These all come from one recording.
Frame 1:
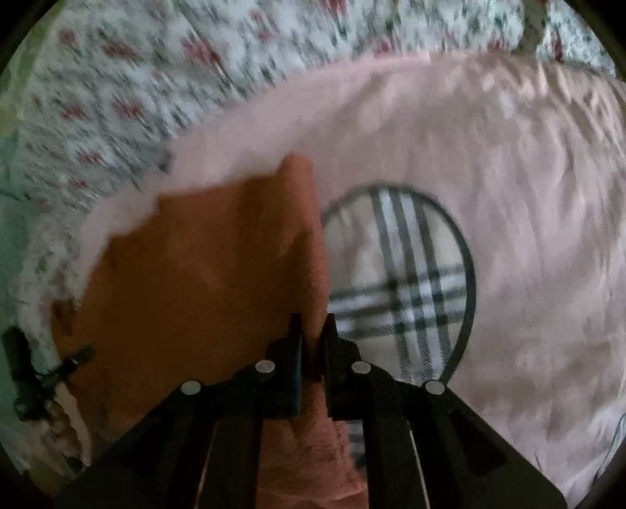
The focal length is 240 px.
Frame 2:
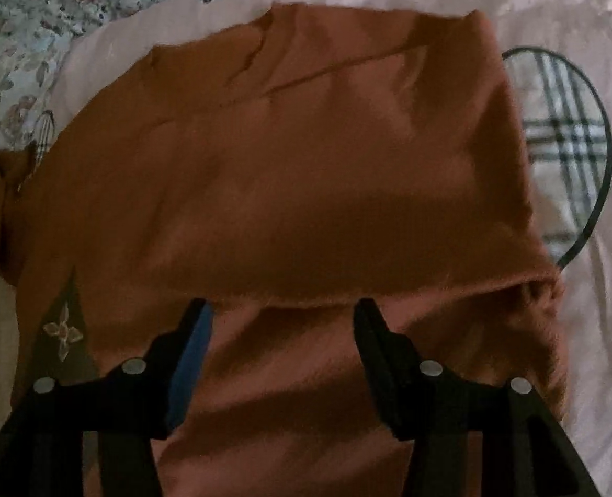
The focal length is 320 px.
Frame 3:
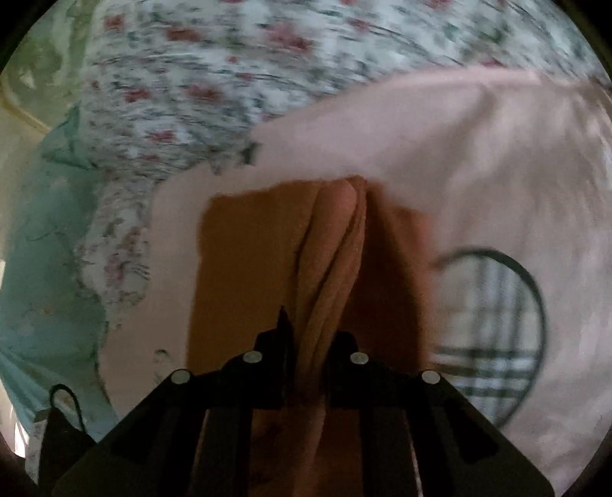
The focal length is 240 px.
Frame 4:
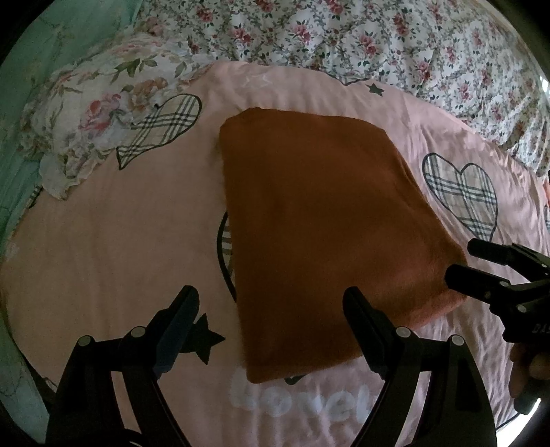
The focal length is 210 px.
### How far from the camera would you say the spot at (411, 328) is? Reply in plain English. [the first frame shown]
Looks like 0.118 meters.

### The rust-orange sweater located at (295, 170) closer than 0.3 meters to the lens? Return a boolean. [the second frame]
True

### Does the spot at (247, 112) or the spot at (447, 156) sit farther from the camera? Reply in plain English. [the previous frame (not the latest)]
The spot at (247, 112), by depth.

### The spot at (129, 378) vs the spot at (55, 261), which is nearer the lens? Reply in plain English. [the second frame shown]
The spot at (129, 378) is in front.

